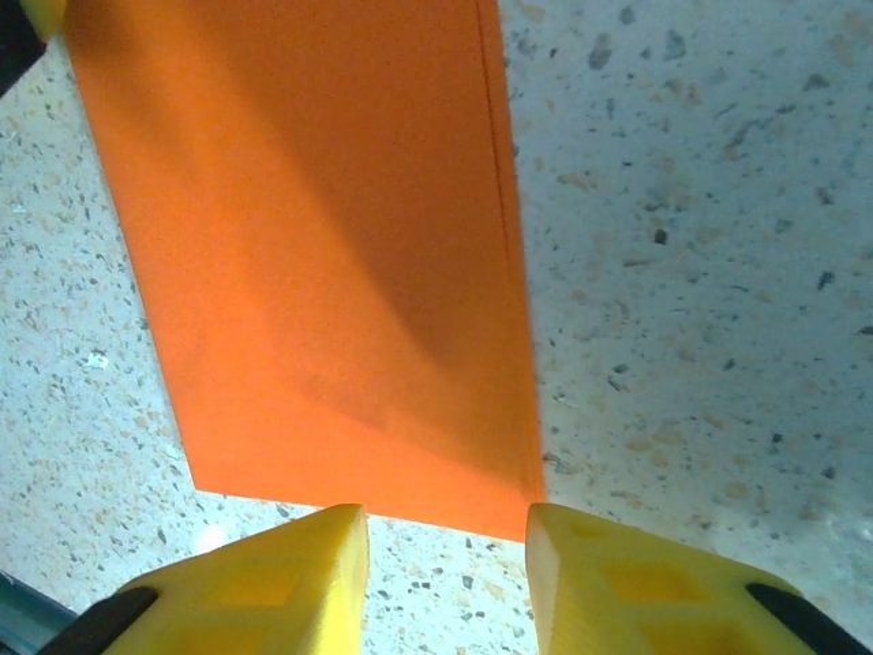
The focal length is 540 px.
[request] Distance between end-effector fingertips and the orange sheet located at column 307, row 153? (in centimetres)
[reply] 7.4
